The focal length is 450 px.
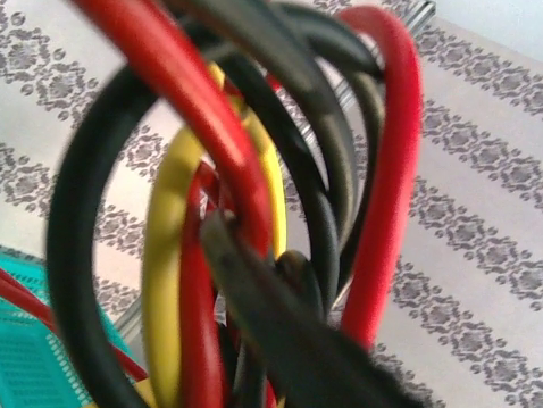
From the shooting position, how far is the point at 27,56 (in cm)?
48.8

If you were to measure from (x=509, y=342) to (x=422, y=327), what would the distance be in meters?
0.127

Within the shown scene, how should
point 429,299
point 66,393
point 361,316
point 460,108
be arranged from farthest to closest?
point 460,108 → point 429,299 → point 66,393 → point 361,316

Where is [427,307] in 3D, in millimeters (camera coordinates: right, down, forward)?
(259, 173, 756)

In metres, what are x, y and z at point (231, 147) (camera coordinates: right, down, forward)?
(-0.005, -0.008, 0.060)

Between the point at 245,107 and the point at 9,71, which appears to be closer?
the point at 245,107

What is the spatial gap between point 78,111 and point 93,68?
0.199 ft

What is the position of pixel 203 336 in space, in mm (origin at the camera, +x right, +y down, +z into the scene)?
(-10, 20, 67)

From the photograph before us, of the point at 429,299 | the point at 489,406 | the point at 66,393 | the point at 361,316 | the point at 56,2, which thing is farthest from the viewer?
the point at 429,299

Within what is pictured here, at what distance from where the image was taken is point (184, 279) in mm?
68

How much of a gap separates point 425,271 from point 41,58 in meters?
0.659

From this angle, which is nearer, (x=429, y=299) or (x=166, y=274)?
(x=166, y=274)

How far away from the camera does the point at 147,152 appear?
695 millimetres

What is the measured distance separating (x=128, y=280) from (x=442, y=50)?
76.3cm

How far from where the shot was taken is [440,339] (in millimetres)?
733

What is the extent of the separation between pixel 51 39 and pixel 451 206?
2.193ft

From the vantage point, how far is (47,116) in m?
0.545

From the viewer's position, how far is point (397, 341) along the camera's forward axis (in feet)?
2.475

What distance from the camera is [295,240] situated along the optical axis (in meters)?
0.847

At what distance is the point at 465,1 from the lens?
1.277 metres

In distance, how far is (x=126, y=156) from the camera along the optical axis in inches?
26.49

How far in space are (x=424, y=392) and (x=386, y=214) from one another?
750 millimetres

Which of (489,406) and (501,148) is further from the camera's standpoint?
(501,148)
